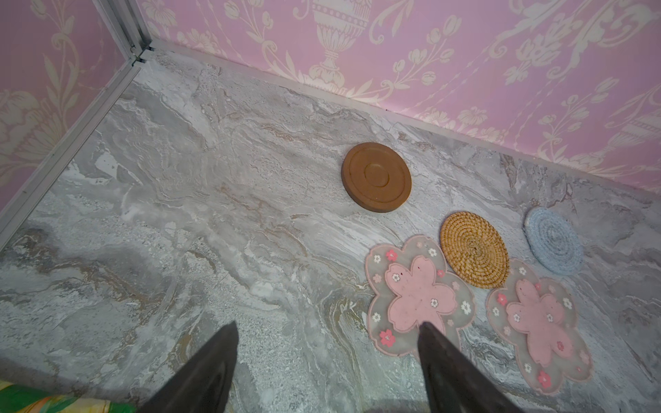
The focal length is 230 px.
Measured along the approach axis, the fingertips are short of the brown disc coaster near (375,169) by 277 mm.
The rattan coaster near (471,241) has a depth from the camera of 344 mm.
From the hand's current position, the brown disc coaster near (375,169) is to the right.
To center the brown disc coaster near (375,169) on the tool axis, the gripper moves 73 mm right and 30 mm down.
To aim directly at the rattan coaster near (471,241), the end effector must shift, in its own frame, down.
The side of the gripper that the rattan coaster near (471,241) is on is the right.
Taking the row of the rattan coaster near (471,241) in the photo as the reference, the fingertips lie below it.
